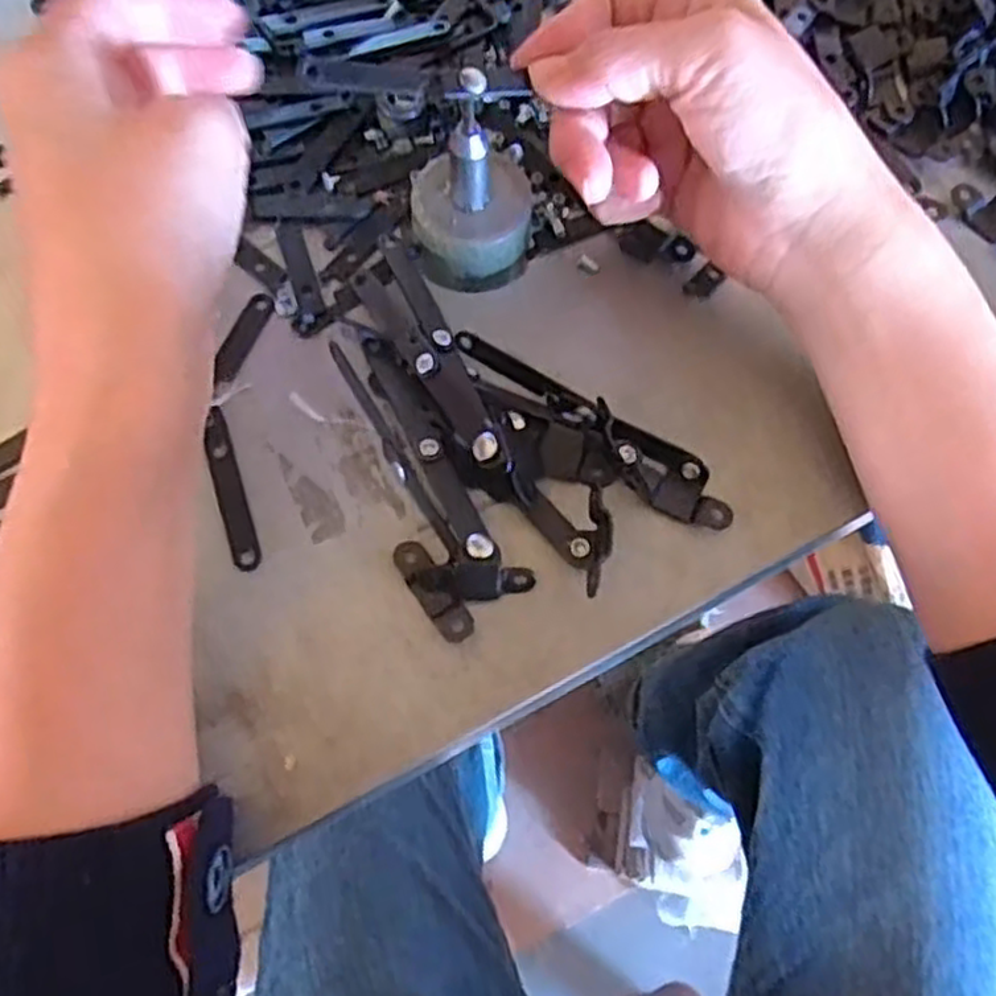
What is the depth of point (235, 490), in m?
0.273
